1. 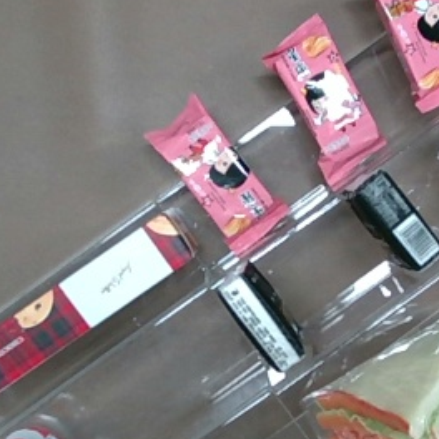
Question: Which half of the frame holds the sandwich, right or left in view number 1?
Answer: Right

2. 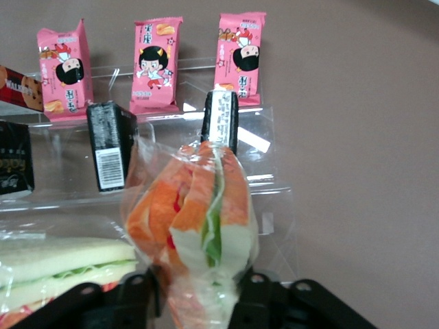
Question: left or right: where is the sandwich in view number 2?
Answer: Left

